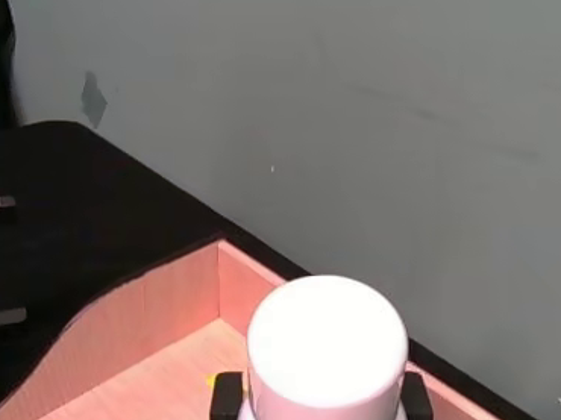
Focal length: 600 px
Q: please estimate depth for point (448, 305)
Roughly is fine.
A: 45 cm
Q: When you look at this picture and think about how far things are from the camera, which would you say is nearer, point (325, 293) or point (220, 137)?
A: Point (325, 293)
Q: In this picture, how far from the camera is point (112, 156)? Roughly is fine.
A: 74 cm
Q: Which lies at the greater depth: point (258, 200) or point (454, 159)?
A: Point (258, 200)
